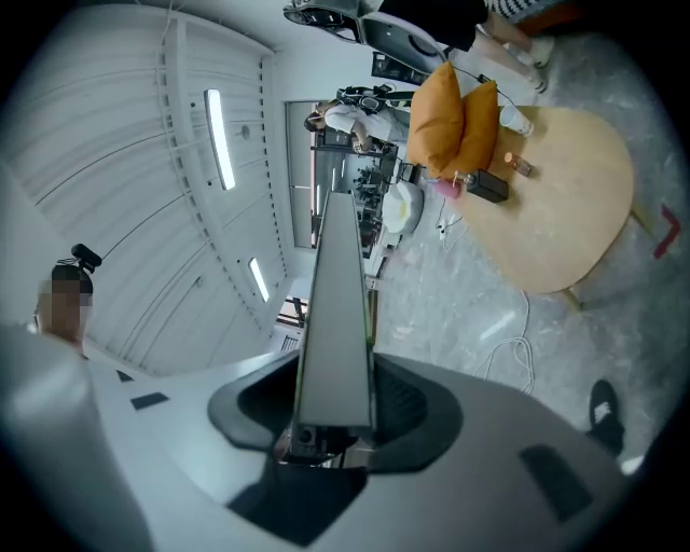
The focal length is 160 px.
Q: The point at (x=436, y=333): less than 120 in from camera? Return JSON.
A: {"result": true}
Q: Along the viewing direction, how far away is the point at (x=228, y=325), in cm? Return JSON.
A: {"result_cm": 262.2}
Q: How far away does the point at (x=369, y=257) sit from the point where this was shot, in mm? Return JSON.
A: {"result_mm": 4397}
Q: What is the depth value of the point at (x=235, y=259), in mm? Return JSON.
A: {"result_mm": 2621}
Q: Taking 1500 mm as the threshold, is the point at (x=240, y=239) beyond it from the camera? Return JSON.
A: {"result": true}
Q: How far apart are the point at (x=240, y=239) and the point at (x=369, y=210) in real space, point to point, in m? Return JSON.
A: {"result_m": 2.860}
